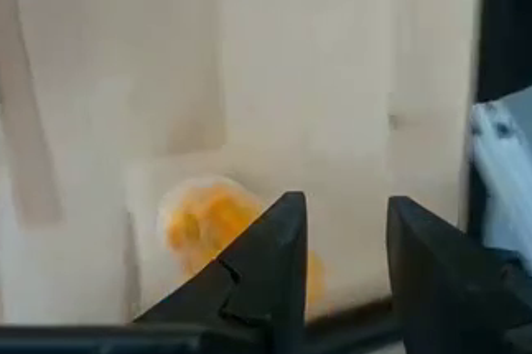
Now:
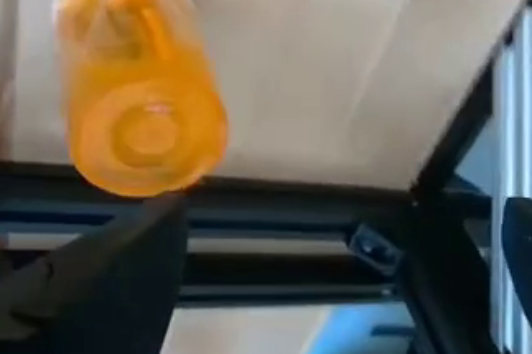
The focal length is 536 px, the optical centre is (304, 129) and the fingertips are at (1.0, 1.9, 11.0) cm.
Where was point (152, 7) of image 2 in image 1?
[226, 208]
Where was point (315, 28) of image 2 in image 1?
[335, 179]
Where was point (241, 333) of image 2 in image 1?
out of view
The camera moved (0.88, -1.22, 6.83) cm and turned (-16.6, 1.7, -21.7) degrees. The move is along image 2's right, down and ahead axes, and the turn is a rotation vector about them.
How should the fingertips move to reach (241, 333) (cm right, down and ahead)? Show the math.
In image 1: out of view, so can't triangulate
Depth by eye ≈ 31.4 cm
Right of the camera = (x - centre x) × depth / focal length = (241 - 304) × 31.4 / 536 = -3.7 cm
Down from the camera = (y - centre y) × depth / focal length = (333 - 129) × 31.4 / 536 = 12.0 cm
From the fingertips = (right, down, depth) - fingertips = (-3.7, 12.0, 31.4) - (1.0, 1.9, 11.0) = (-4.7, 10.1, 20.4) cm
Between the fingers? no
